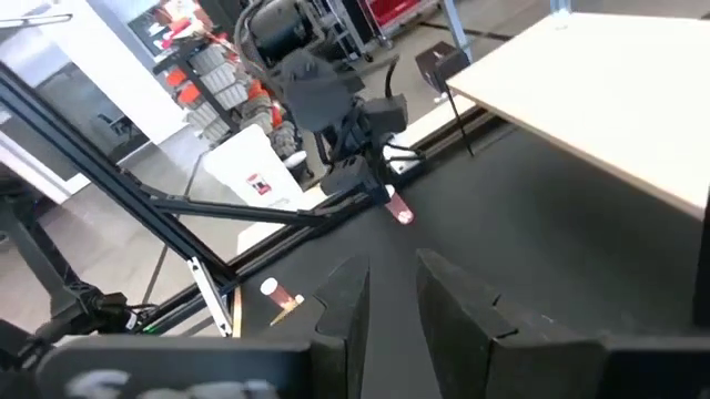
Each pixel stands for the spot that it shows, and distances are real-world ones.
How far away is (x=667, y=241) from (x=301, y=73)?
41.2 cm

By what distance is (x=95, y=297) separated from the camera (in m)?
0.656

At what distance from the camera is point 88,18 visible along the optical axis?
4.158m

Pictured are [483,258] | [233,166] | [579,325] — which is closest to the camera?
[579,325]

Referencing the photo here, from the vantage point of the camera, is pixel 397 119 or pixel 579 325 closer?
pixel 579 325

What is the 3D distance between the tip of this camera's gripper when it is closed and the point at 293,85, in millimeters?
276

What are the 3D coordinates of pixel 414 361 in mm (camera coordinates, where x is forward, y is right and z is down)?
(412, 67, 186)

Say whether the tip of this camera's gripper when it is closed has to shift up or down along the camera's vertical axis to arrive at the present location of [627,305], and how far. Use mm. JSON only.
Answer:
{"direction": "down", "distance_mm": 83}

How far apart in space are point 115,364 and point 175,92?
9.131 ft

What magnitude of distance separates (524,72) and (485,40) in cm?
303.1

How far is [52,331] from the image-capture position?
59.8cm

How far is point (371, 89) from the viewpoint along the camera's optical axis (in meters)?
3.587

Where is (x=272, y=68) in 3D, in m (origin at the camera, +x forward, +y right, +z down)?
(0.385, -0.091, -0.144)

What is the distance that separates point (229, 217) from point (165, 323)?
0.939ft

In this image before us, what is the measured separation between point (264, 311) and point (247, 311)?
1.67 inches

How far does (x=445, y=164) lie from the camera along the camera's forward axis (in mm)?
653

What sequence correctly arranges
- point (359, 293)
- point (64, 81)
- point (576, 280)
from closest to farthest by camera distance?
point (359, 293), point (576, 280), point (64, 81)

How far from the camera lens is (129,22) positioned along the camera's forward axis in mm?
4205

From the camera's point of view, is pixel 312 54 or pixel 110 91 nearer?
pixel 312 54

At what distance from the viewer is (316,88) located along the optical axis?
347 millimetres

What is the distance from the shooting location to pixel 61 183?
469.8 centimetres

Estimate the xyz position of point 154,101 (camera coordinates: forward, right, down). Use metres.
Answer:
(4.761, -2.711, -1.345)

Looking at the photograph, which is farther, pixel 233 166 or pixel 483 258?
pixel 233 166

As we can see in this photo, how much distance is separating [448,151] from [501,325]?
634mm

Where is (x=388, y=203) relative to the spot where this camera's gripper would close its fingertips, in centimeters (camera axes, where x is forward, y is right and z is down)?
(40.2, 3.5, -1.6)

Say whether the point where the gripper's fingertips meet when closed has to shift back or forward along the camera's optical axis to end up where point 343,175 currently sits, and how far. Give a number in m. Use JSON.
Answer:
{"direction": "forward", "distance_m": 0.291}

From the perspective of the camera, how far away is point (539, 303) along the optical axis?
0.389 m
